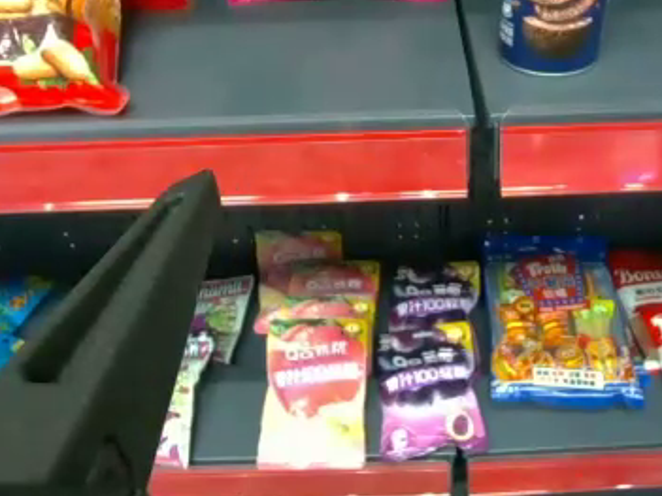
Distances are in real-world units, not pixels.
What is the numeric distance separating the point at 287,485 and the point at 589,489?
0.320 m

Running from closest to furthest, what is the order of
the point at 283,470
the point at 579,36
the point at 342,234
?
the point at 579,36
the point at 283,470
the point at 342,234

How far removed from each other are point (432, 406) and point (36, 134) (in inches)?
17.72

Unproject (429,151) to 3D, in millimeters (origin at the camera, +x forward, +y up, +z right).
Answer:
(346, 55, 56)

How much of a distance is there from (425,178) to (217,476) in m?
0.452

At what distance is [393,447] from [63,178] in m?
0.413

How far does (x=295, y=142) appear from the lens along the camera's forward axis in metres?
0.352

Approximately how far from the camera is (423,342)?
0.710m

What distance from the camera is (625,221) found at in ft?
2.481

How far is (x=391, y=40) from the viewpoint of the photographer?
0.425 m

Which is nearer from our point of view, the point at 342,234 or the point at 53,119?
the point at 53,119

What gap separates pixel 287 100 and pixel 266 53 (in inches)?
2.82

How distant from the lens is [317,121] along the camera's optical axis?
349 mm

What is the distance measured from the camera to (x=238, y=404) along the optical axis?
0.707 meters

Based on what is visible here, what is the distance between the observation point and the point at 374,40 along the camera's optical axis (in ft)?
1.401

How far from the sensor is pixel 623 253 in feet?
2.496

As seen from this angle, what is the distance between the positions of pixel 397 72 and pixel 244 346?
0.451 m

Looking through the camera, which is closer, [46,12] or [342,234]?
[46,12]

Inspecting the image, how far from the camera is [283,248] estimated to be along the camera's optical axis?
0.813 metres

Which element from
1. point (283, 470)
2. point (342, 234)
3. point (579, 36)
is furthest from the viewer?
point (342, 234)

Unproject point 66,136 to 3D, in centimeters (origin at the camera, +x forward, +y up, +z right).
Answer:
(37.9, 6.5, -15.0)

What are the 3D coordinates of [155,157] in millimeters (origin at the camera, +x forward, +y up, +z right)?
(368, 52, -98)
